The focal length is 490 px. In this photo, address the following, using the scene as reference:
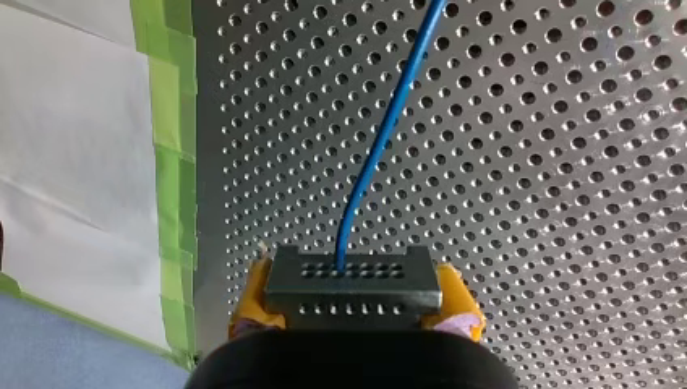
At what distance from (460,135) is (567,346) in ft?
0.727

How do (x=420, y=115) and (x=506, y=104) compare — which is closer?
(x=506, y=104)

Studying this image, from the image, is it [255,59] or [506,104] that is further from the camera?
[255,59]

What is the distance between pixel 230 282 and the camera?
520 millimetres

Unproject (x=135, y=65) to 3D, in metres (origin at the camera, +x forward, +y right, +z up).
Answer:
(0.387, -0.166, 0.113)

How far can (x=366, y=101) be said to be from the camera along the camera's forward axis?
34.2 centimetres

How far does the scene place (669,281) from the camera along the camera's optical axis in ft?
1.162

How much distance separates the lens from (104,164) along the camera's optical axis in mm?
478

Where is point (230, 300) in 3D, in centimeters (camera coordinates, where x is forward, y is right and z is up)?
(54.2, -12.7, -10.3)

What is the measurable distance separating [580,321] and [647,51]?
22.5 cm

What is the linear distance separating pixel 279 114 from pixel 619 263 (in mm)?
275

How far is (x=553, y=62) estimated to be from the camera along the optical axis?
28.9cm

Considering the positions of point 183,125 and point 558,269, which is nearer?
point 558,269

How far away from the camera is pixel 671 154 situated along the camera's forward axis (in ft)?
0.985

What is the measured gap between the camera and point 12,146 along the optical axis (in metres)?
0.521

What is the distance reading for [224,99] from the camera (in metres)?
0.379

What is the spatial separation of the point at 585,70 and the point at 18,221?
641 millimetres
